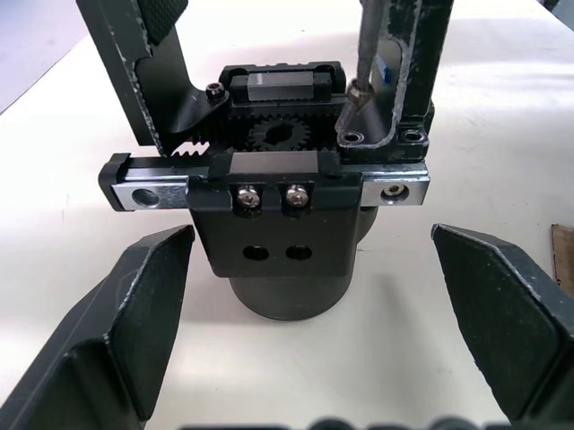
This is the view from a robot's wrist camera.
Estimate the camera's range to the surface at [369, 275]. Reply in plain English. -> Roughly 0.126 m.
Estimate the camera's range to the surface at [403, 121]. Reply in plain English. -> Roughly 0.076 m.
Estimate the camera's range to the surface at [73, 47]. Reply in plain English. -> Roughly 0.302 m.
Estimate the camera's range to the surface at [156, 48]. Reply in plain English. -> Roughly 0.065 m.
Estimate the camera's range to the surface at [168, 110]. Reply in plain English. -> Roughly 0.082 m.
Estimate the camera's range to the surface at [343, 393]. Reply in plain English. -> Roughly 0.100 m.
